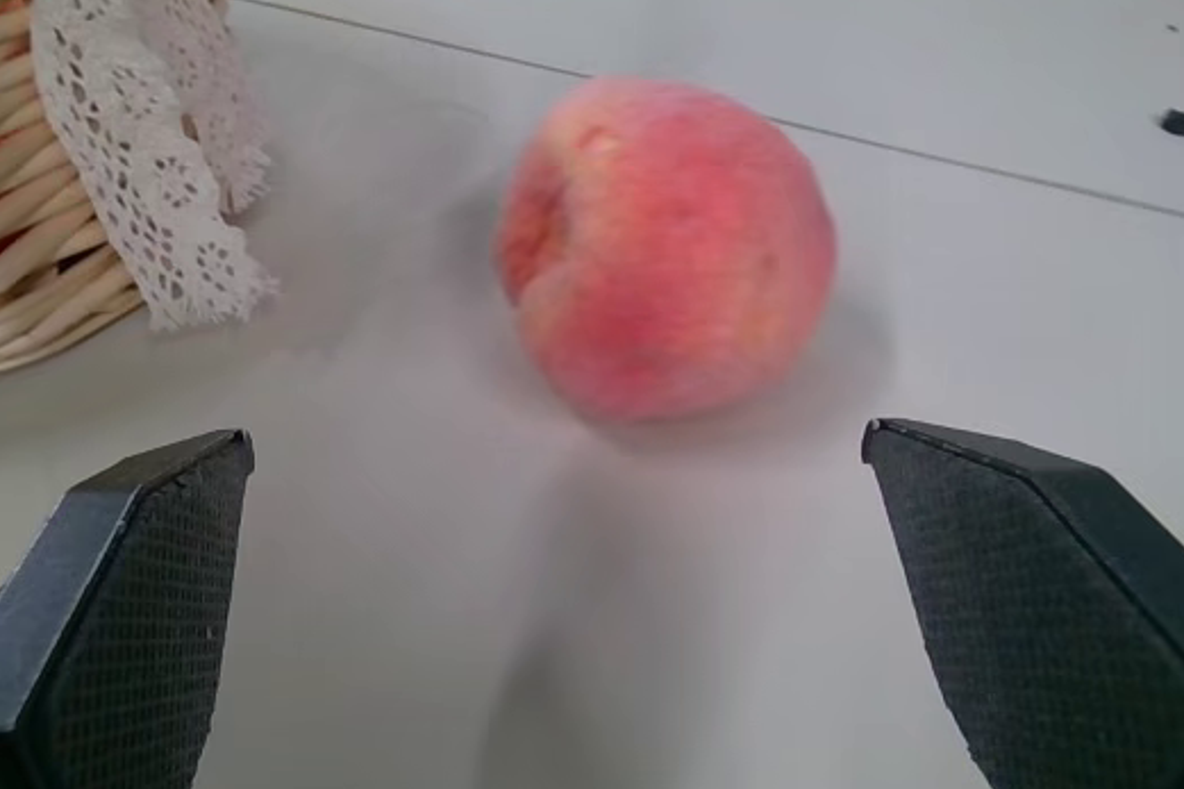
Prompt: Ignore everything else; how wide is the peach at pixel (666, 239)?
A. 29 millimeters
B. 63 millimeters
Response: B

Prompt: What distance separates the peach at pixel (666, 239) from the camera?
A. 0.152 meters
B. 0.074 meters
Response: A

